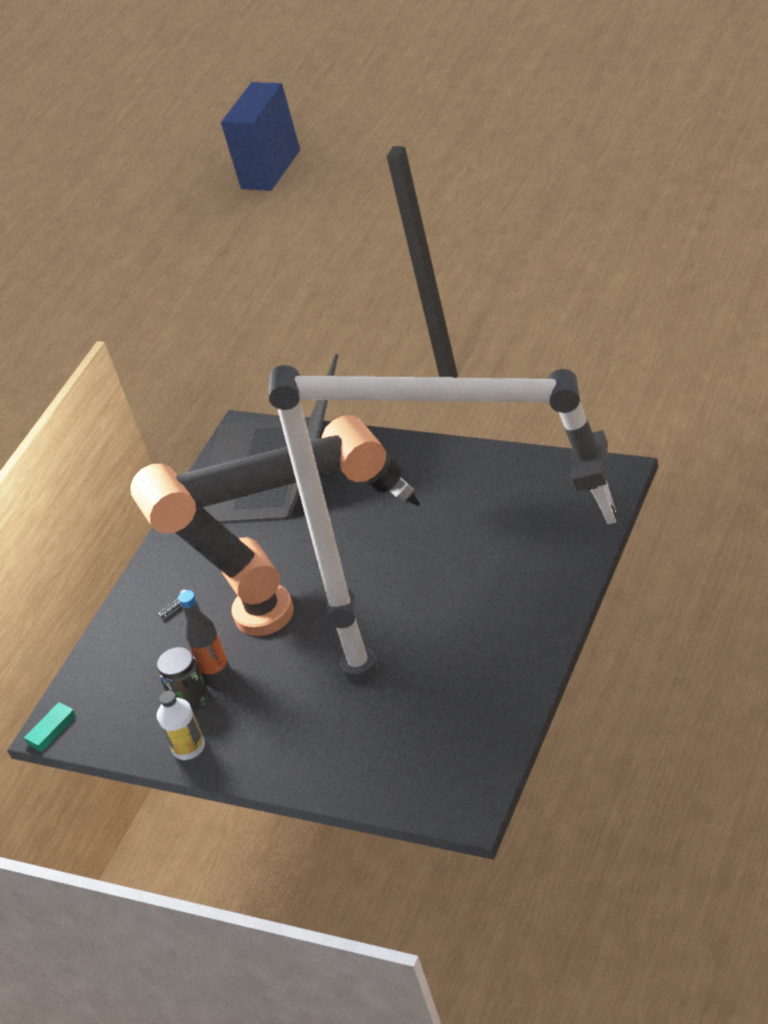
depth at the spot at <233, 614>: 3.8 m.
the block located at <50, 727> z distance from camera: 3.7 m.
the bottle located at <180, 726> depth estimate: 3.6 m.
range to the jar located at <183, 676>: 3.6 m.
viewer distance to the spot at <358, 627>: 3.8 m.
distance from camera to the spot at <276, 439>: 4.2 m.
